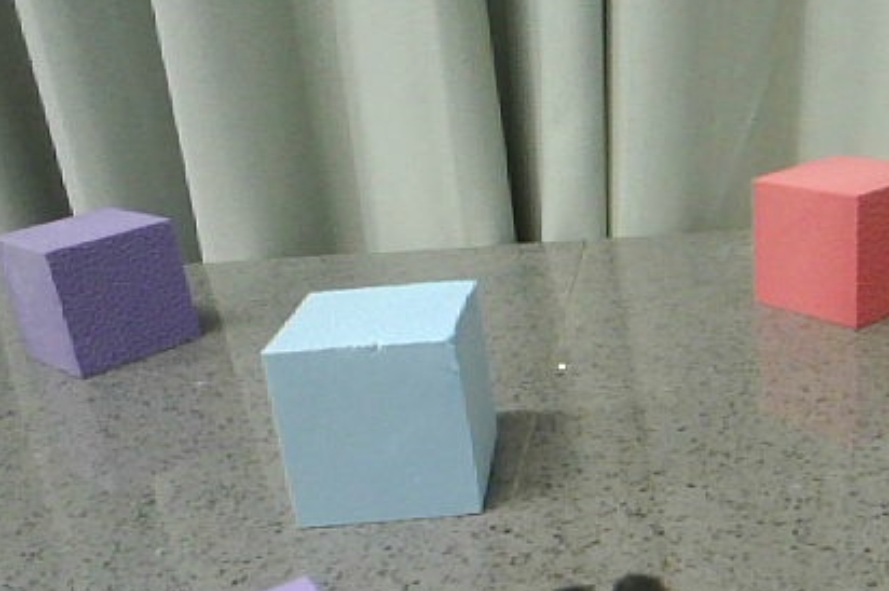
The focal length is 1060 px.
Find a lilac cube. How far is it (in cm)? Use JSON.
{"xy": [98, 287], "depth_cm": 48.2}
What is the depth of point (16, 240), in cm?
48.6
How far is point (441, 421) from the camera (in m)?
0.331
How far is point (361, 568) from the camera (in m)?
0.320
